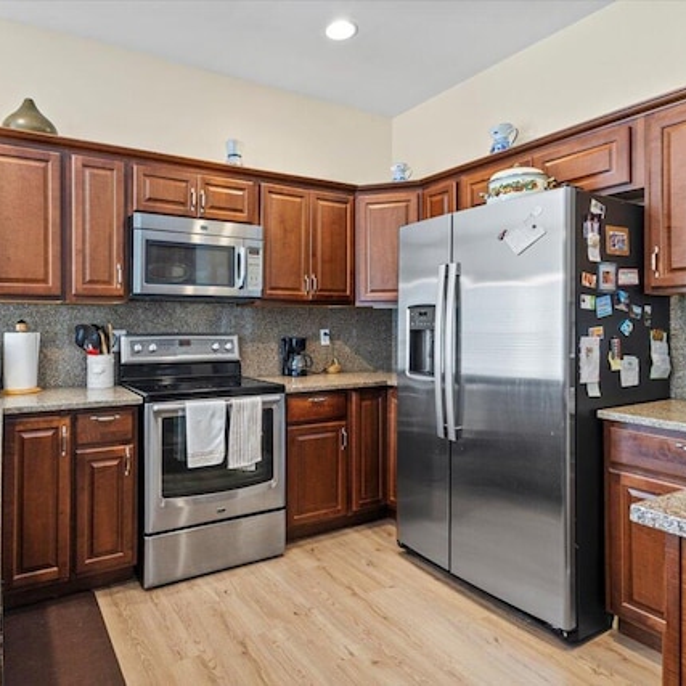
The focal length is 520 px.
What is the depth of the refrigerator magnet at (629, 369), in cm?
220.9
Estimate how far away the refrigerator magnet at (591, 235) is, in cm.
206.8
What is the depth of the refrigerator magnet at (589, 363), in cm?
206.8
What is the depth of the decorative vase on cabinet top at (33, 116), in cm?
257.2
